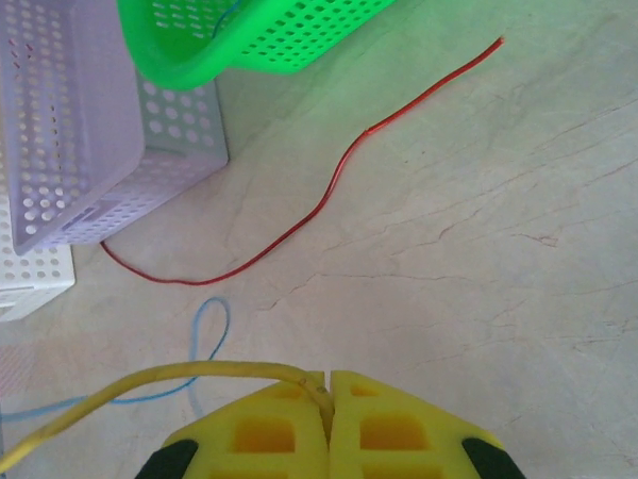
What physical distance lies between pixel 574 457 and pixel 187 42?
0.313 m

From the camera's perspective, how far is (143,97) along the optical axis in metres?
0.279

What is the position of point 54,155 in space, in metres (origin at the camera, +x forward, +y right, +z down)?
(0.464, -0.295, -0.093)

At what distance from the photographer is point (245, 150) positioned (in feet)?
1.086

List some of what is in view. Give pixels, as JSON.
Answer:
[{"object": "yellow wire", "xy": [143, 378]}]

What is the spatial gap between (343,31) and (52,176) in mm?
371

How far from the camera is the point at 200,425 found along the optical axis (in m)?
0.069

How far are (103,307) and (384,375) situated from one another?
35.7cm

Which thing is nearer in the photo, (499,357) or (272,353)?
(499,357)

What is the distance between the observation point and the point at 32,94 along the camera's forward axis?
463 millimetres

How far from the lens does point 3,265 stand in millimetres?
455

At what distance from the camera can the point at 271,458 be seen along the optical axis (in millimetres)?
60

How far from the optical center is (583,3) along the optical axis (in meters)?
0.192

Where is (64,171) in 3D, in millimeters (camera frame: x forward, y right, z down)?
(465, -285, -76)

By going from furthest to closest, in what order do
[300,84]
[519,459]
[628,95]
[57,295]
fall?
[57,295] > [300,84] > [519,459] > [628,95]

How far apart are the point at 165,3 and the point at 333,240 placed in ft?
0.618

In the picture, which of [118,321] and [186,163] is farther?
[118,321]

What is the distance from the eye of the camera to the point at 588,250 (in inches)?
7.50
